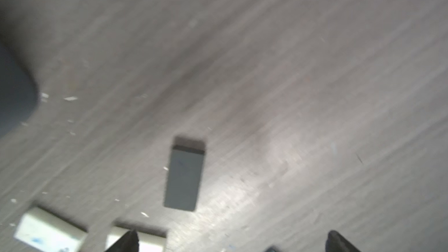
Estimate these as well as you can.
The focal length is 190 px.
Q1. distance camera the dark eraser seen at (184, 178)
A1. Roughly 14.8 cm from the viewpoint.

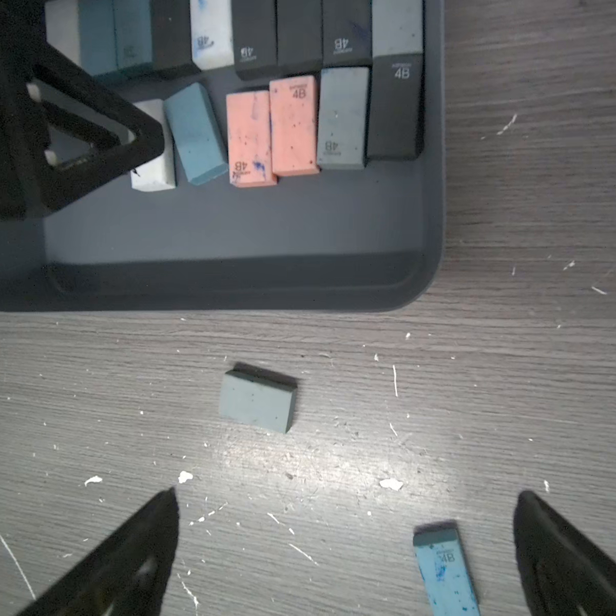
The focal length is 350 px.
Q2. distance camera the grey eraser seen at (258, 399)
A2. Roughly 20.6 cm from the viewpoint.

